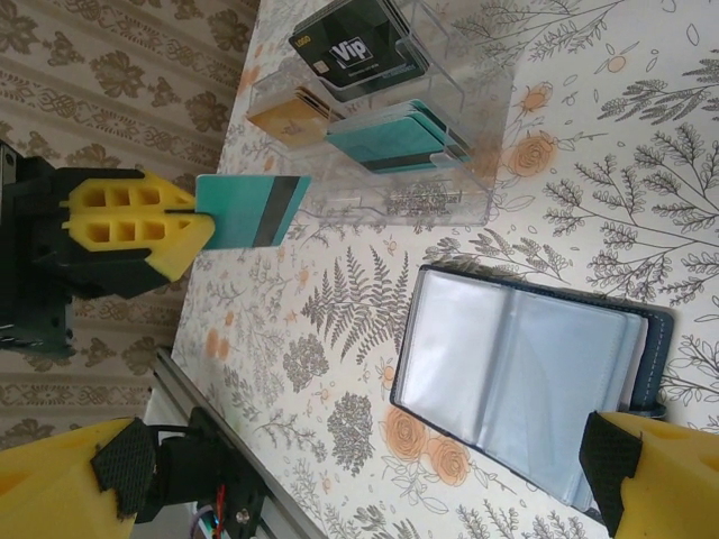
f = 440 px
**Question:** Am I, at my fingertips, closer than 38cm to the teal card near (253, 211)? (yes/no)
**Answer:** yes

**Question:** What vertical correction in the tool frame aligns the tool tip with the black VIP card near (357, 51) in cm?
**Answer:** 8.0cm up

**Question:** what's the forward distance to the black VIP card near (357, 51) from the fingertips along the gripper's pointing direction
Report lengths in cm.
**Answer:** approximately 22.8cm

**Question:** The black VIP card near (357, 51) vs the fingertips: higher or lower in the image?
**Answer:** higher

